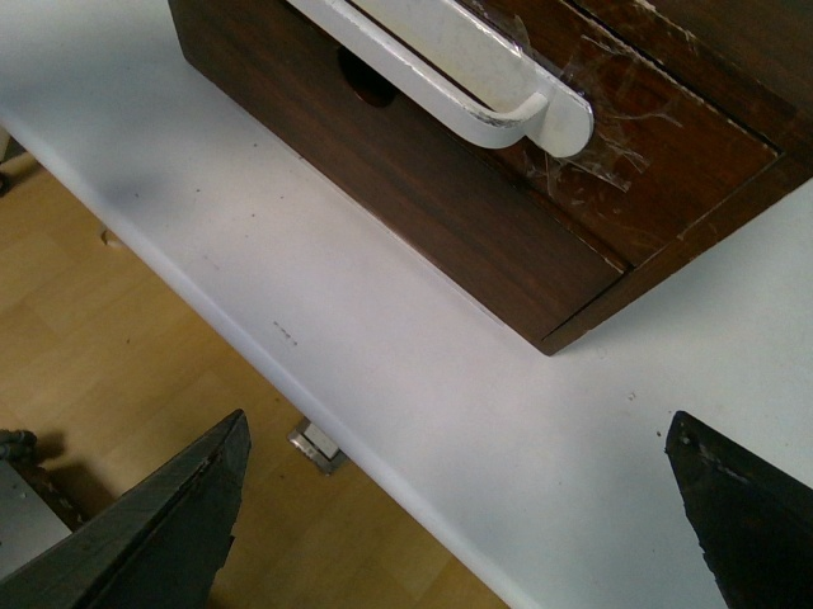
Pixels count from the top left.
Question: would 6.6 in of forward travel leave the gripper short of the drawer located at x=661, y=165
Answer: no

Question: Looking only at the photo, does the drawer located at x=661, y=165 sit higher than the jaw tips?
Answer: Yes.

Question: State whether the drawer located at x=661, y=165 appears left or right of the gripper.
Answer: Confirmed: right.

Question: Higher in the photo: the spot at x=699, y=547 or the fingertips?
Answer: The fingertips are higher in the photo.

